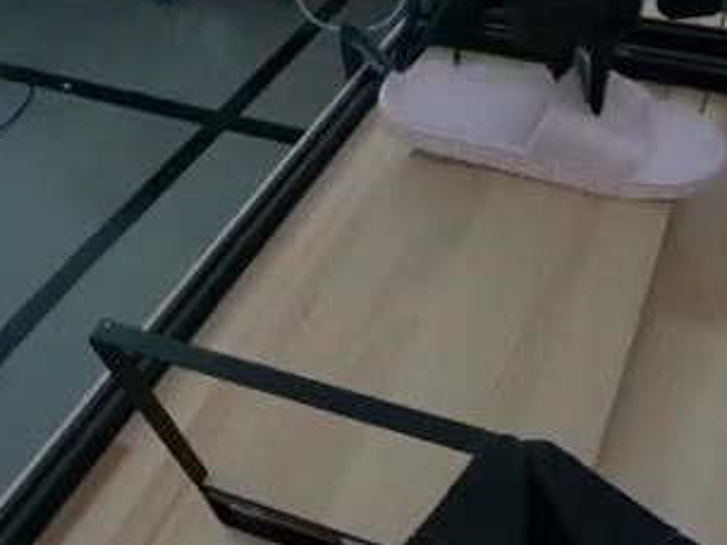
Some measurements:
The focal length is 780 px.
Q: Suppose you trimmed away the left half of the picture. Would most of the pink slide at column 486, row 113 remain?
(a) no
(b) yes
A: (b) yes
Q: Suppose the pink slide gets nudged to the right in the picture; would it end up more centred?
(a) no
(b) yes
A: (a) no
